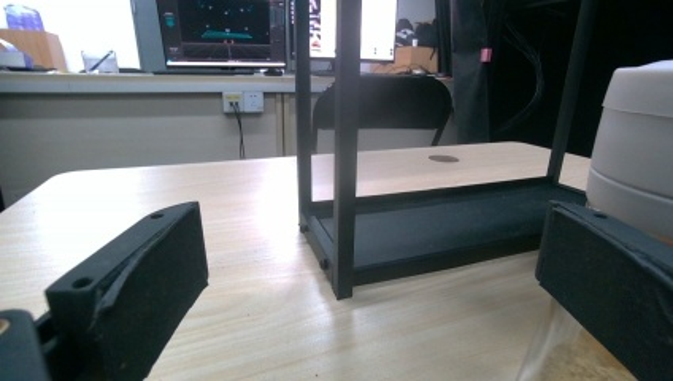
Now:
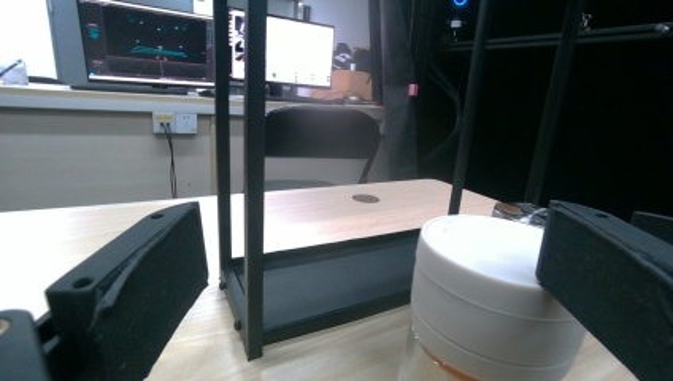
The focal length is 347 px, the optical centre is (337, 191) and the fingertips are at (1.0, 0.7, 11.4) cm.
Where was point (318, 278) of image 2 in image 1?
[406, 224]
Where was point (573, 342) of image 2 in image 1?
out of view
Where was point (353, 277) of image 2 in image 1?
[445, 224]
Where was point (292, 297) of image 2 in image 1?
[380, 241]
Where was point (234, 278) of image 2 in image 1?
[316, 221]
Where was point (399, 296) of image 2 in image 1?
[501, 244]
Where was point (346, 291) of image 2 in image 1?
[440, 237]
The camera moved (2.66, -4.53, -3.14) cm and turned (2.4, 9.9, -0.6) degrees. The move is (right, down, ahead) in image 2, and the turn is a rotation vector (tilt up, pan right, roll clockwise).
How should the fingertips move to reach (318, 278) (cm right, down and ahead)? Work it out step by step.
In image 1: (406, 224)
Lens distortion: small
With the camera's turn undone = (406, 224) rotated by (-2.4, -9.9, 0.6) degrees = (345, 238)
Disparity in y = 238 - 278 = -40 px
Pixels from centre = 238 - 191 = 47 px
Depth = (focal length · move down - pixels from centre · move ahead) / disparity = (347 · (-4.53) - 47 · (-3.14)) / (-40) = (-1571.91 - (-147.58)) / (-40) = -1424.33 / (-40) = 35.6 cm
Right of the camera = (x - centre x) · depth / focal length = (318 - 337) · 35.6 / 347 = -1.9 cm
Down from the camera = (y - centre y) · depth / focal length = (278 - 191) · 35.6 / 347 = 8.9 cm
Offset = (right, down, depth) - fingertips = (-1.9, 8.9, 35.6) - (1.0, 0.7, 11.4) = (-2.9, 8.2, 24.2) cm
Between the fingers? no
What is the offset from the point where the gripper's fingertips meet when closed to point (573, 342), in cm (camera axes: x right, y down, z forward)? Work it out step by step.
In image 1: out of view, so can't triangulate
Estimated depth ≈ 10.7 cm
Right of the camera = (x - centre x) · depth / focal length = (573 - 337) · 10.7 / 347 = 7.3 cm
Down from the camera = (y - centre y) · depth / focal length = (342 - 191) · 10.7 / 347 = 4.7 cm
Offset = (right, down, depth) - fingertips = (7.3, 4.7, 10.7) - (1.0, 0.7, 11.4) = (6.3, 4.0, -0.7) cm
Between the fingers? no
